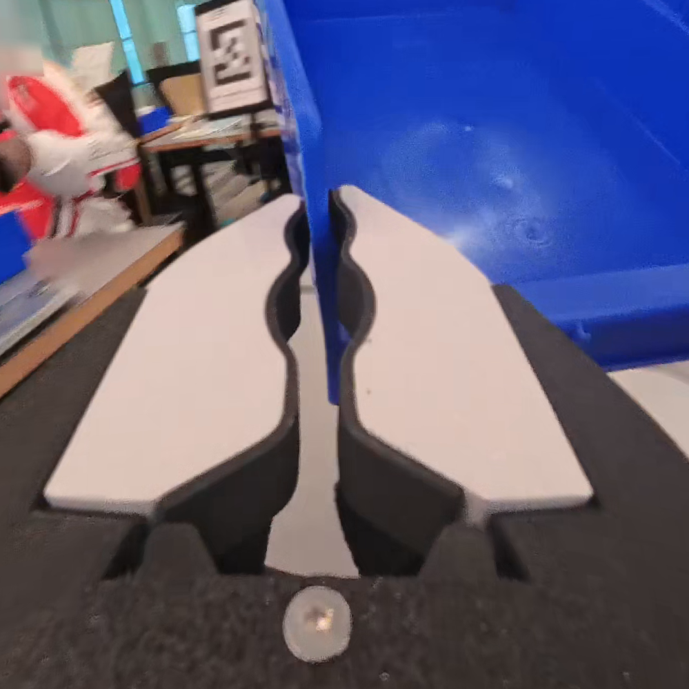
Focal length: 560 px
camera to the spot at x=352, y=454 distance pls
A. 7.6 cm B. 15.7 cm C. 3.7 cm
A.
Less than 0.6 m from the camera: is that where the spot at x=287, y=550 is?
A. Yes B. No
A.
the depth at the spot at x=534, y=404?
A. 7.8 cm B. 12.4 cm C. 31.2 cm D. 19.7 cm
A.
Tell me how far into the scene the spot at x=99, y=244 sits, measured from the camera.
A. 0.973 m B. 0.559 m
A.
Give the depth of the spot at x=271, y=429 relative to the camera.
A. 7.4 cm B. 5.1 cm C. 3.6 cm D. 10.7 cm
A.
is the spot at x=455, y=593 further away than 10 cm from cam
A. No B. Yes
A.
